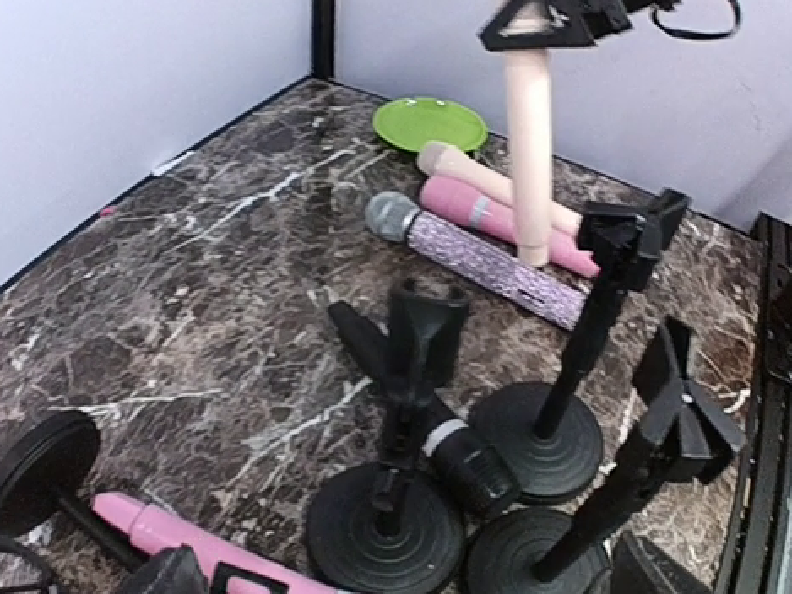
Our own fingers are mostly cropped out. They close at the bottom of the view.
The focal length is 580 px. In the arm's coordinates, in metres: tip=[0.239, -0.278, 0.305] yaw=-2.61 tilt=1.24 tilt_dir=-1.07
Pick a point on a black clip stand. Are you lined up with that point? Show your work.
Black clip stand: pixel (536, 557)
Going straight down, the gripper lands: below the picture
Error right in the picture ~ 0.113 m
Error up in the picture ~ 0.095 m
Picture right, in the arm's axes = (cos(yaw), sin(yaw)) = (cos(-2.61), sin(-2.61)) = (-0.862, -0.507)
Picture up, in the arm's axes = (-sin(yaw), cos(yaw)) = (0.507, -0.862)
Move = error right * picture right + error up * picture up = 0.113 * (-0.862, -0.507) + 0.095 * (0.507, -0.862) = (-0.049, -0.139) m
Goal = tip + move = (0.239, -0.278) + (-0.049, -0.139) = (0.190, -0.417) m
Length of the move = sqrt((-0.049)**2 + (-0.139)**2) = 0.147 m
Lined up (within 0.02 m)? 0.147 >= 0.02, so no
